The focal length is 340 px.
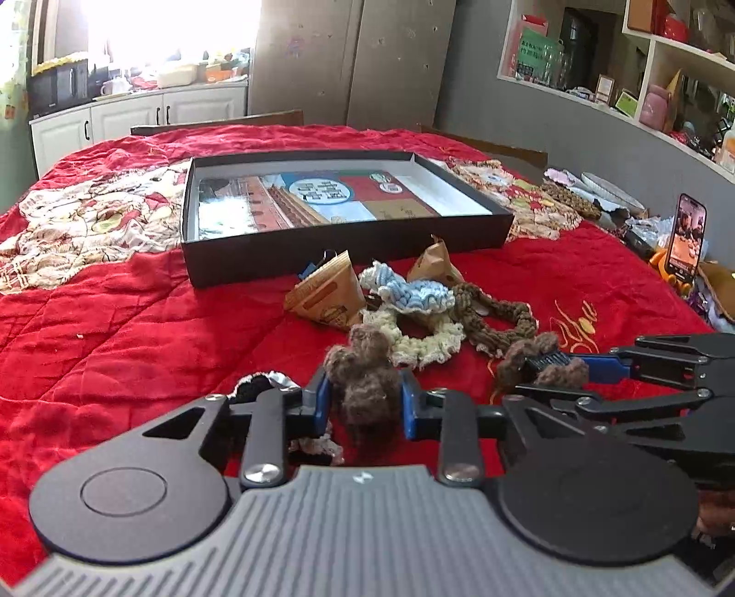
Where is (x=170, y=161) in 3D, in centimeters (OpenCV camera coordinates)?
(-31.0, -20.8, 45.4)

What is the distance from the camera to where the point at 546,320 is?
26.1 cm

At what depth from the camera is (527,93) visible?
3.521 ft

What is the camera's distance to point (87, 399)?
0.142 m

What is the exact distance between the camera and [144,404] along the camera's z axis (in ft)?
0.501

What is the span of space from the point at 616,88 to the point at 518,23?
522 millimetres

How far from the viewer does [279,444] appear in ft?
0.234

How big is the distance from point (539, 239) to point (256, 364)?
0.369 meters

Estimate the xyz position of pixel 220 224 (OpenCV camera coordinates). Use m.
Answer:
(-0.136, -0.064, 0.300)

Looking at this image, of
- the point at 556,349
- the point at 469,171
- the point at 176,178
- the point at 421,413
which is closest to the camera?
the point at 421,413

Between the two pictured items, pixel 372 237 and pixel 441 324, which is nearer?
pixel 441 324

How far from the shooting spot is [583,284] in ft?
1.068

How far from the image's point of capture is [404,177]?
1.564 ft

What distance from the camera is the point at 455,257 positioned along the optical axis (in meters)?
0.325

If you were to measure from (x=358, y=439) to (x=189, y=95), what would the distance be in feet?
6.196

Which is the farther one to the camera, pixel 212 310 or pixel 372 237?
pixel 372 237

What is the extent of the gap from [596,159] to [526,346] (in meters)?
1.044

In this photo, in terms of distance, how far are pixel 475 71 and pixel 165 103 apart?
5.109 ft

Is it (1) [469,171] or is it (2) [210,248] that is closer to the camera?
(2) [210,248]

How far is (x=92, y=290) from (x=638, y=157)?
1.203 metres

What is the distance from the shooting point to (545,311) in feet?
0.894

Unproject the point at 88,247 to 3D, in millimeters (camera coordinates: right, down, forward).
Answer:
(-273, -44, 255)

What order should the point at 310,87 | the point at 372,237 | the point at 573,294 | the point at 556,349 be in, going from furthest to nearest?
the point at 310,87 → the point at 573,294 → the point at 372,237 → the point at 556,349
